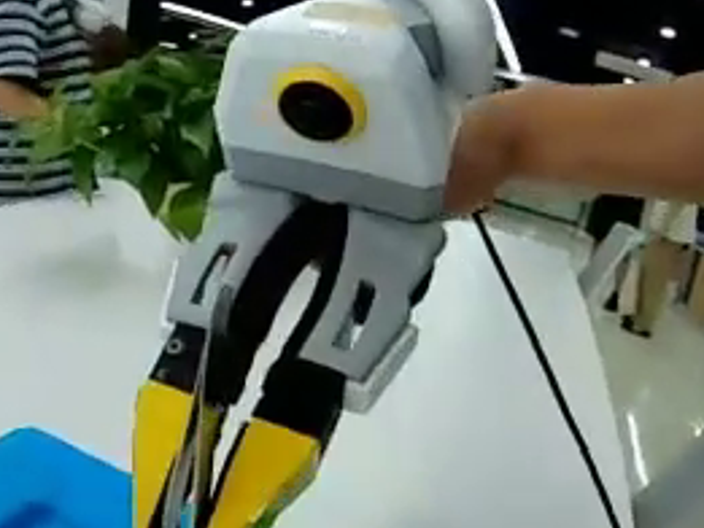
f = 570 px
Input: I wonder if the surface at (683, 157) is further away from the camera than the surface at (589, 397).
Output: nope
Input: At what distance from the camera does the surface at (619, 324) appear?
Output: 169.1 inches from the camera.
Input: How far does the surface at (513, 510) lie from the point of view of this shot?
Output: I'd say 14.6 inches.
Input: What distance separates the surface at (17, 36) from the camera?
Output: Approximately 41.1 inches.
Input: what is distance of the surface at (459, 160) to the camera
Output: The depth is 9.4 inches.
Input: Tell me how far into the scene the surface at (12, 456) sits, measured from the camera.
Output: It's 10.0 inches away.
